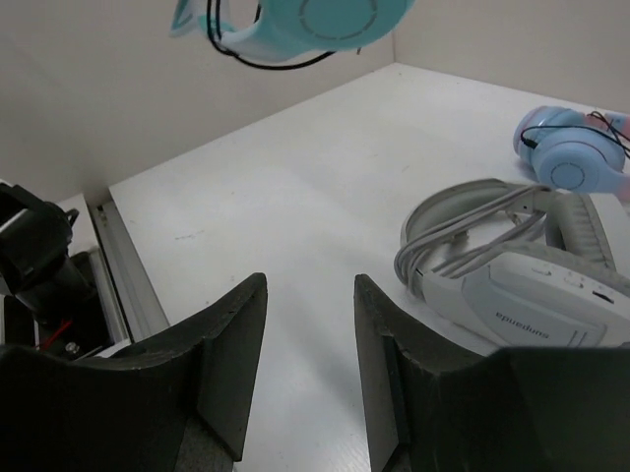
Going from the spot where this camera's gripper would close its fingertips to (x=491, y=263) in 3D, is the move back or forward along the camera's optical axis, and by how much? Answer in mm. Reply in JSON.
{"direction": "forward", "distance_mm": 143}

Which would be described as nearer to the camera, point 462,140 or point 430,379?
point 430,379

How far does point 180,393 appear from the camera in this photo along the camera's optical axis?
63 millimetres

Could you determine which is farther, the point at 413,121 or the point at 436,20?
the point at 436,20

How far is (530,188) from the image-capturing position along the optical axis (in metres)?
0.394

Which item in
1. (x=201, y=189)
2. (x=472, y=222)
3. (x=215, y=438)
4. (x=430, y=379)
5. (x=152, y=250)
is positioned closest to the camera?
(x=430, y=379)

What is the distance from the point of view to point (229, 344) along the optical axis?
94 mm

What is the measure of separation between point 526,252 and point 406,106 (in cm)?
51.2

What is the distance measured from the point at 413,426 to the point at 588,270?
0.273m

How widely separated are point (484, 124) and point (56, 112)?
0.682m

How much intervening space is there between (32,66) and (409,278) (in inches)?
24.16

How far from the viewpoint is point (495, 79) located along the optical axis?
28.67 inches

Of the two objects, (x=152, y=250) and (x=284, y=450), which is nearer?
(x=284, y=450)

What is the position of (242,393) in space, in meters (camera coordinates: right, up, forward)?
(-0.023, -0.046, 0.109)

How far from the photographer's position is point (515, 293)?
27.4 cm

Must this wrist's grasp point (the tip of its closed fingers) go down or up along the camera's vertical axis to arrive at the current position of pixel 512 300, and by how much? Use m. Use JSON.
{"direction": "down", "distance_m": 0.029}

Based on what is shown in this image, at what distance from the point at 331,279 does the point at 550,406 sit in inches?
15.66

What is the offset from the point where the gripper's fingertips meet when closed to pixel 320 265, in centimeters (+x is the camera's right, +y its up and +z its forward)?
(0.2, -1.9, 29.6)

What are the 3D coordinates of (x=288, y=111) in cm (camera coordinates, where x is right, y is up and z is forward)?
(-7.3, 25.6, 81.1)

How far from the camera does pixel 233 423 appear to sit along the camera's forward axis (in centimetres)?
9.9

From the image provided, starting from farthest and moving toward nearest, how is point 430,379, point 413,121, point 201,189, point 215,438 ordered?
point 413,121, point 201,189, point 215,438, point 430,379

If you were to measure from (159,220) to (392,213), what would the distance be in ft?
1.131

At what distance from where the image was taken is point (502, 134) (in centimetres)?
59.4

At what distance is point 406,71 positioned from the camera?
871mm

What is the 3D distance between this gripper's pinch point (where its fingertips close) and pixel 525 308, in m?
0.198

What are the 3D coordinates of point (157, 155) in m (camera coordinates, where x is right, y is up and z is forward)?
(-0.311, 0.144, 0.717)

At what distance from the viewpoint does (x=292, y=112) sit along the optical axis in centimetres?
80.3
